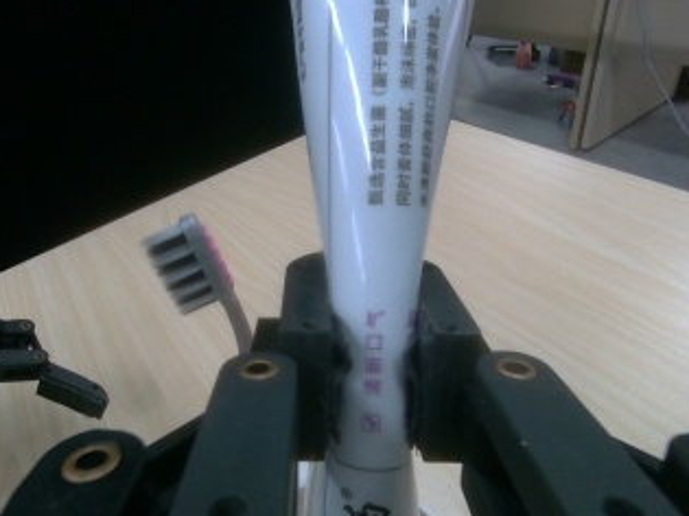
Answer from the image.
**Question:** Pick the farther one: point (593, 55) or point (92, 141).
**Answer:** point (593, 55)

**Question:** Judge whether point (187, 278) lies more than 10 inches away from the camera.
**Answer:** no

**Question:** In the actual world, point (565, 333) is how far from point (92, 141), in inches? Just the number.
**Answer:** 23

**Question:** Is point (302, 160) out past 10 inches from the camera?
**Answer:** yes

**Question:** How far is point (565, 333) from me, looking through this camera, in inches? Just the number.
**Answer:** 13

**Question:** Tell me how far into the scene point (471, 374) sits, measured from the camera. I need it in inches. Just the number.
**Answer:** 3

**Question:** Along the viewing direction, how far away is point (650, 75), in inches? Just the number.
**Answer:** 68

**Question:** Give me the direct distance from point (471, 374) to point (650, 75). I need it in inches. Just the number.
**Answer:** 81

